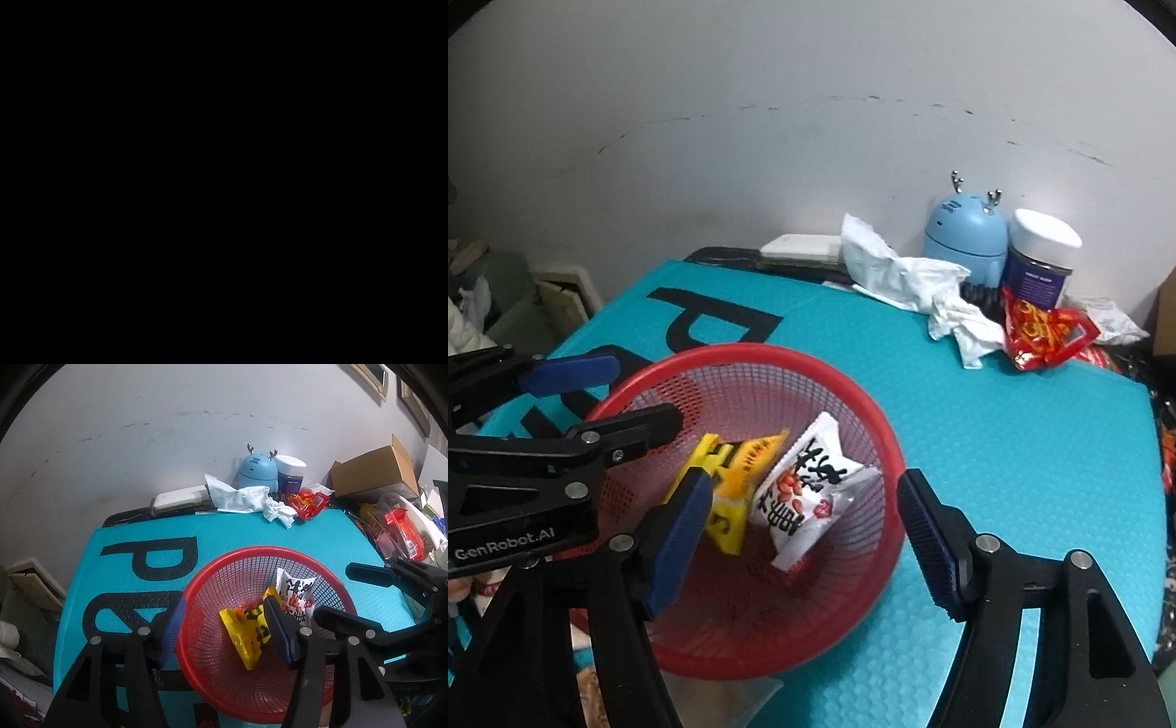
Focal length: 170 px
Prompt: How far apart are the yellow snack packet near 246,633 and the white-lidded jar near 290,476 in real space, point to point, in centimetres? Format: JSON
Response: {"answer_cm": 32.2}

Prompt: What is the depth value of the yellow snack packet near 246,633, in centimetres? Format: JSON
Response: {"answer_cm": 15.6}

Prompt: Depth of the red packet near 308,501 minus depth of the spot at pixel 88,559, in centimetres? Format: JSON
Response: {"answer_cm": 10.0}

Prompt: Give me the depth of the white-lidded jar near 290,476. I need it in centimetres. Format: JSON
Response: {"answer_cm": 32.6}

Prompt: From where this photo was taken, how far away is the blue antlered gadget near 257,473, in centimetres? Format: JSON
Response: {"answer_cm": 30.2}

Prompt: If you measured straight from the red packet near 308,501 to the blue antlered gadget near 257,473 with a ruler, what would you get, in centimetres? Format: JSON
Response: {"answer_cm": 13.1}

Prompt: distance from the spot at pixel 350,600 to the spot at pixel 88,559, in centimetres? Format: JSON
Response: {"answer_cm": 38.6}

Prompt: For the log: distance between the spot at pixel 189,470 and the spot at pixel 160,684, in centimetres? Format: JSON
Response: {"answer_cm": 37.6}

